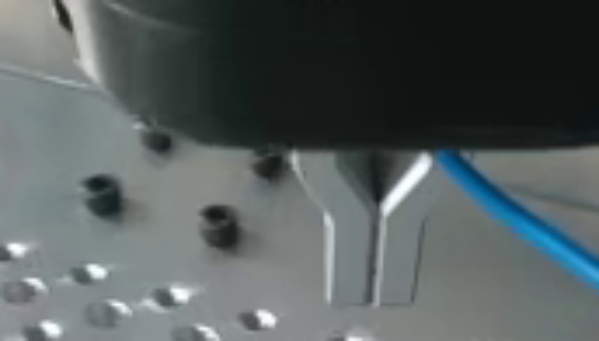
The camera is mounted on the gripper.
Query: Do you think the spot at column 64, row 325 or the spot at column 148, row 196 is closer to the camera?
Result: spot at column 64, row 325
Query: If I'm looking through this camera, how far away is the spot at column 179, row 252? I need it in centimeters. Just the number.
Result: 24.0
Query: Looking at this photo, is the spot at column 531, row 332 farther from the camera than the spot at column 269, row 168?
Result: no
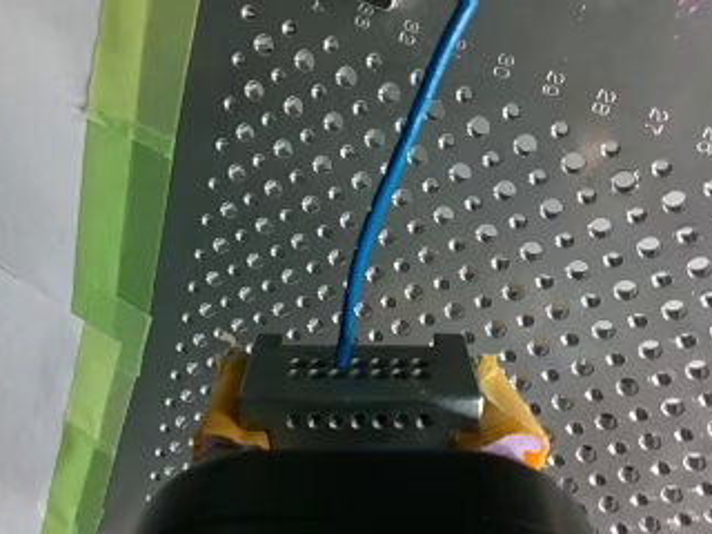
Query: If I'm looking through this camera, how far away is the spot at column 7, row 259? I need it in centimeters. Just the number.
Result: 39.6
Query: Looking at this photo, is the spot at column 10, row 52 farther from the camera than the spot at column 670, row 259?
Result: yes
